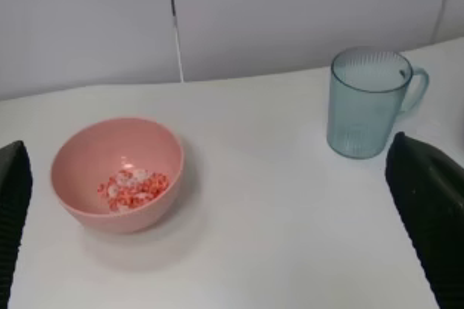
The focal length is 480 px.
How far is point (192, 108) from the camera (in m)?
0.679
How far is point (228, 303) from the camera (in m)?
0.471
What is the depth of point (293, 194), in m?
0.552
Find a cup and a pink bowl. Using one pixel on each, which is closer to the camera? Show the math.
Cup: at (373, 95), depth ≈ 49.0 cm
Pink bowl: at (123, 144), depth ≈ 58.5 cm
Compare the depths: 49.0 < 58.5
Answer: cup
